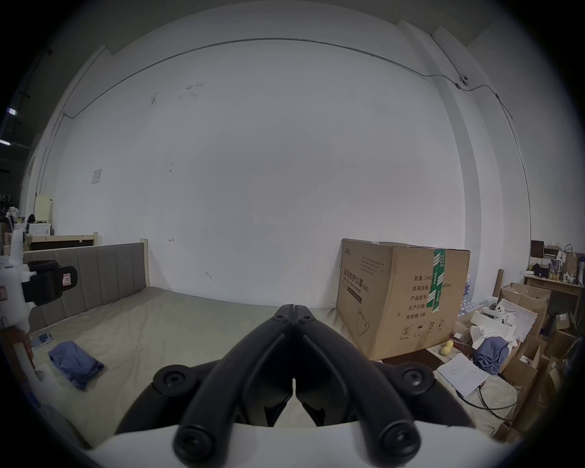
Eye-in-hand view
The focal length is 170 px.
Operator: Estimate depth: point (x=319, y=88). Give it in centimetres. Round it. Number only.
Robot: 114
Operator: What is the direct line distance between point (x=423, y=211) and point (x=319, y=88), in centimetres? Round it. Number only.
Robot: 138
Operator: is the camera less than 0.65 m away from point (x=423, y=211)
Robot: No
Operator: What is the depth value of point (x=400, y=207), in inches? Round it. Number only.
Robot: 47
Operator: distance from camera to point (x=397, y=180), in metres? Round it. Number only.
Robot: 1.18
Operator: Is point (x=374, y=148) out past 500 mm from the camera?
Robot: Yes
